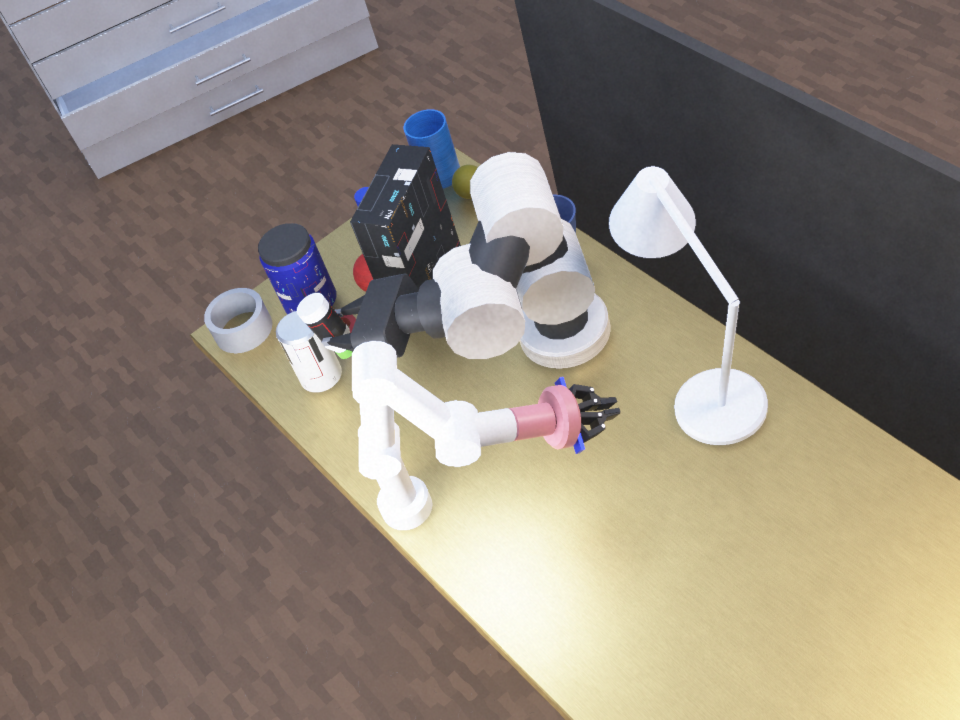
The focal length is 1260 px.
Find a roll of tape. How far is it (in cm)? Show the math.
Location: (235, 307)
Edges: (211, 334), (265, 307)
Apparent size = √((265 − 211)² + (334 − 307)²) = 60 px
Physical size ≈ 9.5 cm
Distance from the camera = focal length × physical size ÷ apparent size = 1260 × 9.5 ÷ 60 = 199.5 cm
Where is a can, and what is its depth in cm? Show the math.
Location: (308, 355)
Edges: (289, 314), (328, 388)
Apparent size = √((328 − 289)² + (388 − 314)²) = 84 px
Physical size ≈ 13.0 cm
Distance from the camera = focal length × physical size ÷ apparent size = 1260 × 13.0 ÷ 84 = 195.0 cm
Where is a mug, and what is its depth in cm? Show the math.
Location: (435, 137)
Edges: (420, 111), (445, 187)
Apparent size = √((445 − 420)² + (187 − 111)²) = 80 px
Physical size ≈ 13.2 cm
Distance from the camera = focal length × physical size ÷ apparent size = 1260 × 13.2 ÷ 80 = 207.9 cm
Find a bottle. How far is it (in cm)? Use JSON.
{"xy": [323, 320], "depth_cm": 173.5}
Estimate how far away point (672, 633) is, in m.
1.538
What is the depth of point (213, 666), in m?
2.456
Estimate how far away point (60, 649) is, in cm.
255.7
